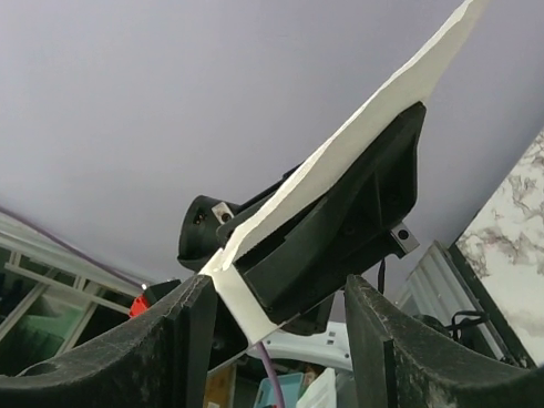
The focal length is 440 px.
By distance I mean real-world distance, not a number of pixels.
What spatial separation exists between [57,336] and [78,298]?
260mm

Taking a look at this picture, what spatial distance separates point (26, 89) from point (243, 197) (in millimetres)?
360

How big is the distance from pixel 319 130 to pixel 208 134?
0.172 meters

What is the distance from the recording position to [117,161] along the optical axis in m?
0.708

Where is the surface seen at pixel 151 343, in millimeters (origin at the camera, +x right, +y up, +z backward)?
(-24, -28, -87)

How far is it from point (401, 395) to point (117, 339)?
57 mm

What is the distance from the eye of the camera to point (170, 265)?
783 millimetres

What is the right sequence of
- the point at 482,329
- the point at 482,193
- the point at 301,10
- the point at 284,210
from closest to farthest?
1. the point at 284,210
2. the point at 482,329
3. the point at 301,10
4. the point at 482,193

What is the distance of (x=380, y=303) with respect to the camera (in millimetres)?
108

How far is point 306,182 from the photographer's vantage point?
0.195 meters

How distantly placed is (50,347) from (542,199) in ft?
8.296

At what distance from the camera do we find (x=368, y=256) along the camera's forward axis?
24.5 cm

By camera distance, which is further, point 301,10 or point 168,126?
point 168,126

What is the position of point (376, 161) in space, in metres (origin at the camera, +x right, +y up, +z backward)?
(0.046, 0.019, -0.190)

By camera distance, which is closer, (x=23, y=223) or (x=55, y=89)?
(x=55, y=89)

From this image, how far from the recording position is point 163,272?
0.790 m

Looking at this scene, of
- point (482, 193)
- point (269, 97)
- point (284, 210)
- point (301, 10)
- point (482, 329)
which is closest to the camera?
point (284, 210)

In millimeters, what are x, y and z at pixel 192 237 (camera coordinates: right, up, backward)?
(-59, -25, -325)

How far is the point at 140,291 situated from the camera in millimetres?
772

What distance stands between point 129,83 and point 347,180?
0.548 meters

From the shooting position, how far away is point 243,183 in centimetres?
71.8

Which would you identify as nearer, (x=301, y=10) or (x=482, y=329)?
(x=482, y=329)

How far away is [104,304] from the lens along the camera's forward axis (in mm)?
2629
